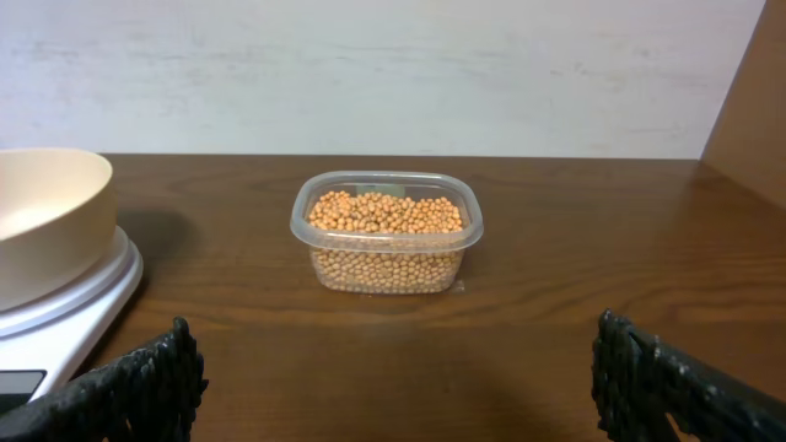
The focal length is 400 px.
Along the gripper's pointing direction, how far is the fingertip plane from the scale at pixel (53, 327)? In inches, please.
5.8
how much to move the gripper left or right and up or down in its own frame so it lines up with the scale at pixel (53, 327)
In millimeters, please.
left by 238; down by 114
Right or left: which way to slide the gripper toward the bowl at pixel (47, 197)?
left
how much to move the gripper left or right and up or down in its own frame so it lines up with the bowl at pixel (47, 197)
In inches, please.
left by 12.0; down by 2.2
